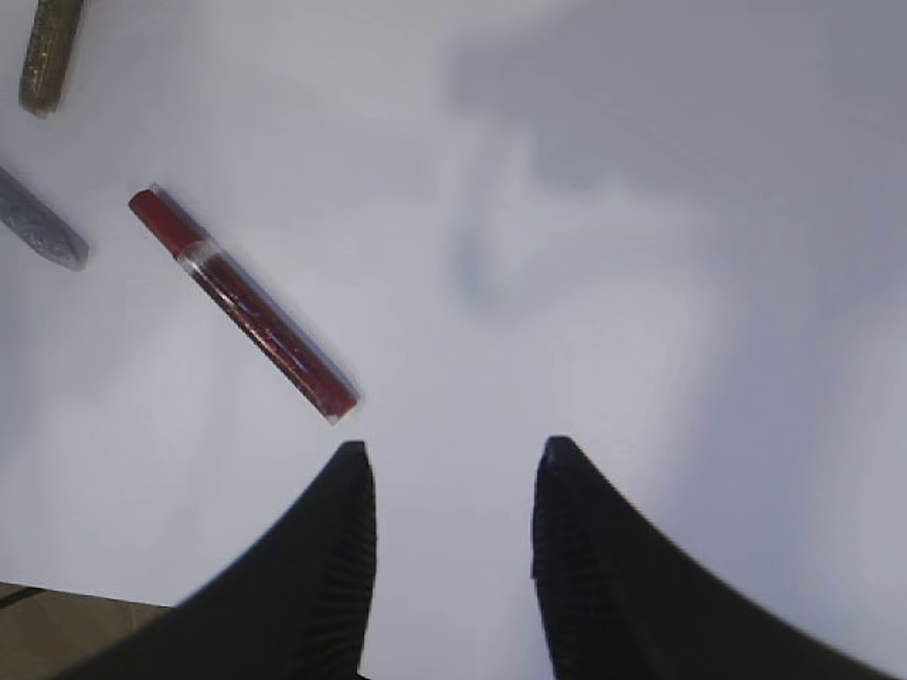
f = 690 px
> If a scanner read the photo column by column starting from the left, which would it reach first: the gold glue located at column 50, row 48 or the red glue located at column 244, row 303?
the gold glue
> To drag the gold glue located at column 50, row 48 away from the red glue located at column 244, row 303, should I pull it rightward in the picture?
no
